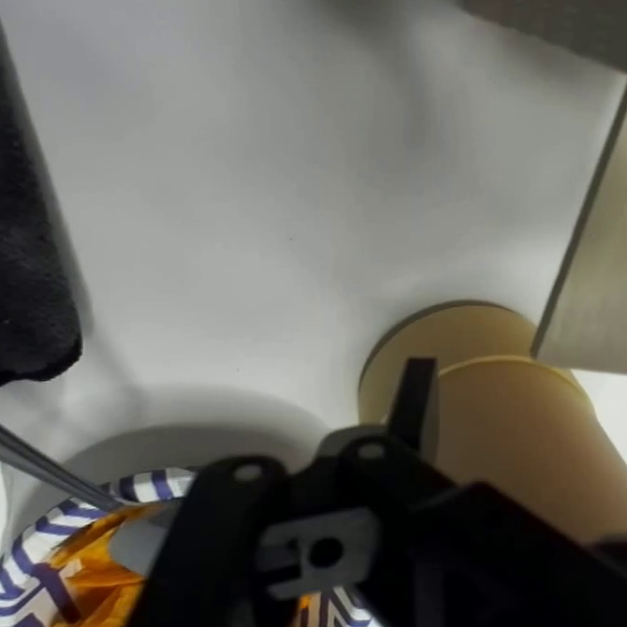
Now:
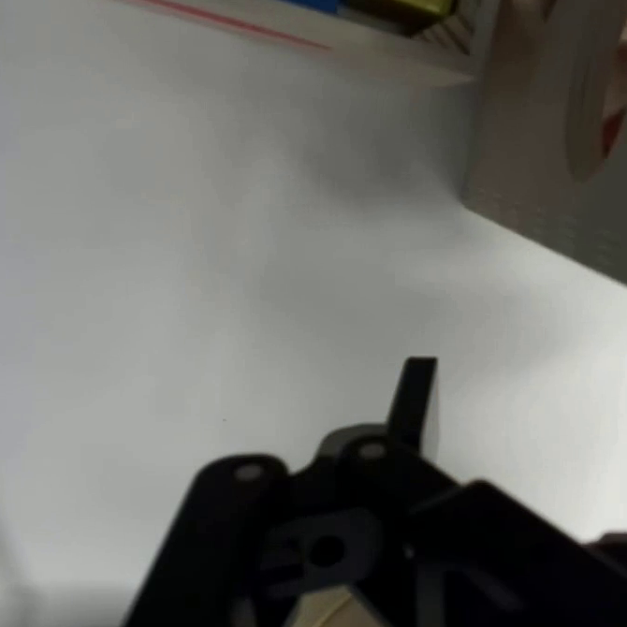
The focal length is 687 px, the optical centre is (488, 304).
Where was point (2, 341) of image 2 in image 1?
[84, 168]
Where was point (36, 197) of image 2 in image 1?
[95, 24]
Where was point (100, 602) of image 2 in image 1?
[199, 399]
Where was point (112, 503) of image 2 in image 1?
[199, 315]
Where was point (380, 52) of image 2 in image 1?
out of view
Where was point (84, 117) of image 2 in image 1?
out of view
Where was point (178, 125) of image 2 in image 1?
out of view
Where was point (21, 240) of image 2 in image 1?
[88, 68]
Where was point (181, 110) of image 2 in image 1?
out of view
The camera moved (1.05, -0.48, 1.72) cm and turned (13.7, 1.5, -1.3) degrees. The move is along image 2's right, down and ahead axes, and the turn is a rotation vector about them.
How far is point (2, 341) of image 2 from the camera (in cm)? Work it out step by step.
In image 1: (84, 168)
Lens distortion: small
With the camera's turn undone = (84, 168) rotated by (-13.7, -1.5, 1.3) degrees = (69, 324)
Disparity in x = 69 - 2 = 67 px
Pixels from centre = 69 - 488 = -419 px
Depth = (focal length * move right - pixels from centre * move ahead) / disparity = (687 * 1.05 - (-419) * 1.72) / 67 = (721.35 - (-720.68)) / 67 = 1442.03 / 67 = 21.5 cm
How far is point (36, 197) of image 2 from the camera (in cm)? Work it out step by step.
In image 1: (95, 24)
Lens distortion: small
With the camera's turn undone = (95, 24) rotated by (-13.7, -1.5, 1.3) degrees = (102, 191)
Disparity in x = 102 - 36 = 66 px
Pixels from centre = 102 - 488 = -386 px
Depth = (focal length * move right - pixels from centre * move ahead) / disparity = (687 * 1.05 - (-386) * 1.72) / 66 = (721.35 - (-663.92)) / 66 = 1385.27 / 66 = 21.0 cm
